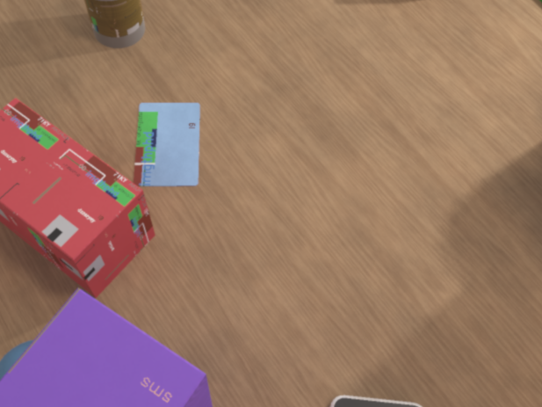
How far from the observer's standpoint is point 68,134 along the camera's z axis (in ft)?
1.789

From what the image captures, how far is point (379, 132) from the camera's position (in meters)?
0.562

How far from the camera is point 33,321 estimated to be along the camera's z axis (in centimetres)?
46.7

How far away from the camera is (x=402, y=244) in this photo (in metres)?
0.511

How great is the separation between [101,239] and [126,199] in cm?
3.2

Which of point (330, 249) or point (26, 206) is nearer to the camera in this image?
point (26, 206)

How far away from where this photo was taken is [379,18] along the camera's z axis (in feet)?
2.056

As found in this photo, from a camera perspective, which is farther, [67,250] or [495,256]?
[495,256]

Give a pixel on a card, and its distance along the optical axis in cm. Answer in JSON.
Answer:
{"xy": [167, 145], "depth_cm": 54.4}

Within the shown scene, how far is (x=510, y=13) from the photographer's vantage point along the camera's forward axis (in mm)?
638

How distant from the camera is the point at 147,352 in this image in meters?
0.260

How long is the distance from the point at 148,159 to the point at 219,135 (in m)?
0.065

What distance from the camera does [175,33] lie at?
605 millimetres

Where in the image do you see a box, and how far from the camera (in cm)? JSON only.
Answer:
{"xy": [64, 199], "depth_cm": 43.1}

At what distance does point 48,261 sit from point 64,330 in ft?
0.798

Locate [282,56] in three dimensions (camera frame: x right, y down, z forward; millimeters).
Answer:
(11, -140, 597)

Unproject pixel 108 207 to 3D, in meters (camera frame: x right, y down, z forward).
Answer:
(-0.111, 0.002, 0.429)

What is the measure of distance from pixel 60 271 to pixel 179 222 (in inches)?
3.91

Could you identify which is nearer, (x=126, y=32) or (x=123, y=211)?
(x=123, y=211)
